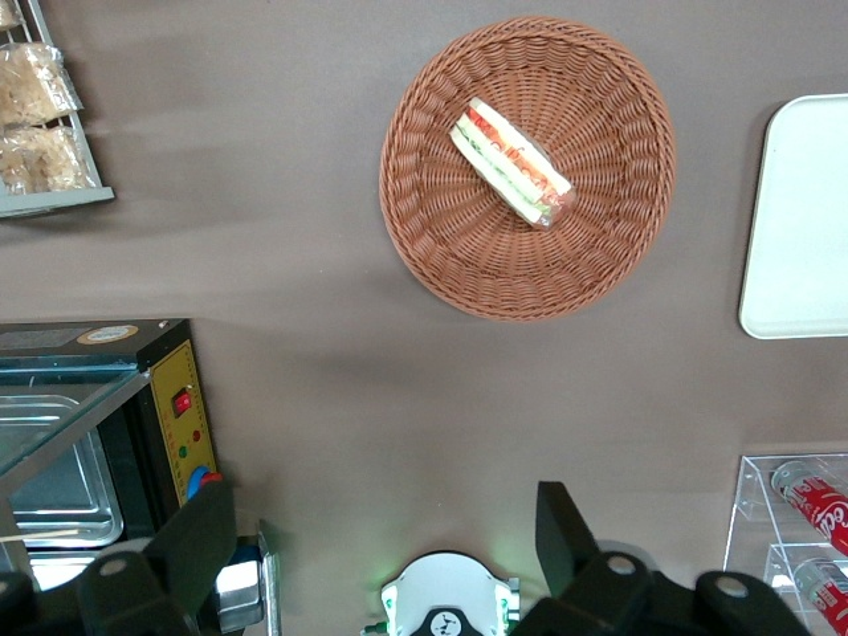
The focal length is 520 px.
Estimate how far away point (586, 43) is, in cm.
46.7
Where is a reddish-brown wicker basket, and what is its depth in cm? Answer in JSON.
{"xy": [554, 76], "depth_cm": 51.8}
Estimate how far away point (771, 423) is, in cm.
65.1
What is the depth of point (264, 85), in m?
0.543
